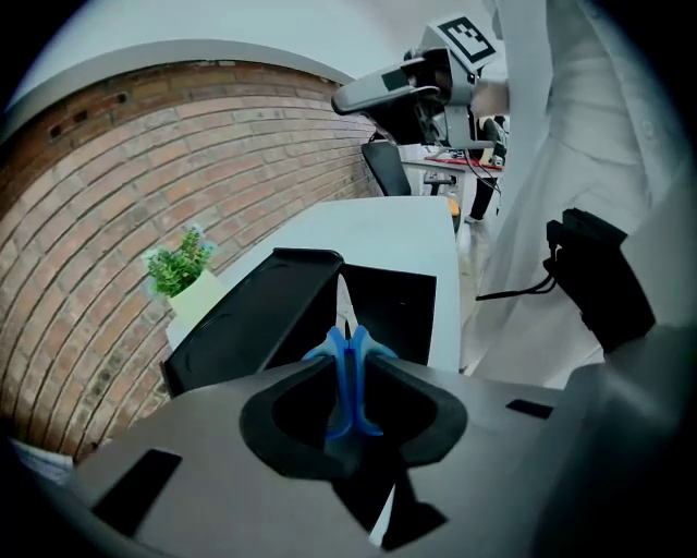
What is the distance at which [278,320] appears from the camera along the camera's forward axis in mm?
155

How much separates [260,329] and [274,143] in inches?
29.72

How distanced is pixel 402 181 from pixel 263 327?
1361mm

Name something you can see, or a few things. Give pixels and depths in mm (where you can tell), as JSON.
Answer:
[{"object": "blue handles", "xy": [349, 372]}, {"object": "container", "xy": [256, 311], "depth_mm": 172}]

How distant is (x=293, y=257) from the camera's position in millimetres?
247

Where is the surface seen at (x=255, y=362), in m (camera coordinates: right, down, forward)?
(-0.083, 0.076, 0.124)

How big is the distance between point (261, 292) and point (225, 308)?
0.056m

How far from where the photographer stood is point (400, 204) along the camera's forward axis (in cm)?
54.1

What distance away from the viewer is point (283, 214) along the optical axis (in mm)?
665

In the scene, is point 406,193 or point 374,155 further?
point 406,193

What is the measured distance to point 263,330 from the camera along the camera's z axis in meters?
0.149

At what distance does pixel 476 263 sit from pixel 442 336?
1.363 meters

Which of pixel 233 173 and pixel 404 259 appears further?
pixel 233 173

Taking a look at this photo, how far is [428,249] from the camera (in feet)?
1.034

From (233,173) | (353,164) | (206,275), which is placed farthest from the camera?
(353,164)

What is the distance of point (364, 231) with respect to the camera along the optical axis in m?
0.438

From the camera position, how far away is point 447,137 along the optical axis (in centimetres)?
13.9

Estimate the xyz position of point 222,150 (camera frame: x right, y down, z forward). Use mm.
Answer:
(-419, -416, 383)
